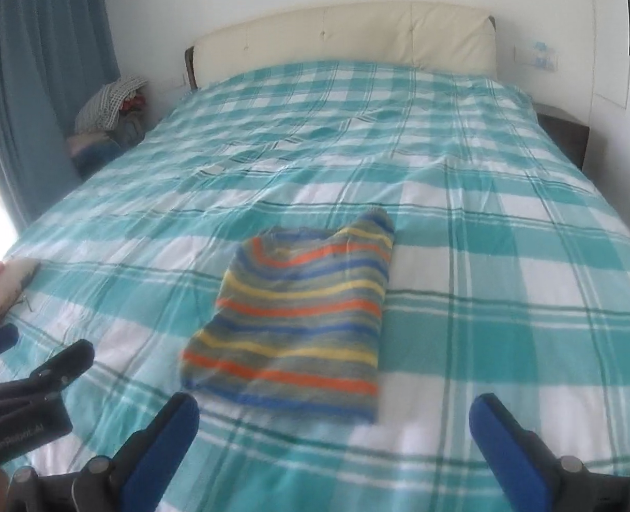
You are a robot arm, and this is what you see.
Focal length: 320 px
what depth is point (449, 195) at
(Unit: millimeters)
475mm.
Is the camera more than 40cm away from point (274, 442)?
No.
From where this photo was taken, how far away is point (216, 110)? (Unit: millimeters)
1360mm.
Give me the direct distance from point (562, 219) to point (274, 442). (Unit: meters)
0.507m.
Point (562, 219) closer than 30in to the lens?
Yes.
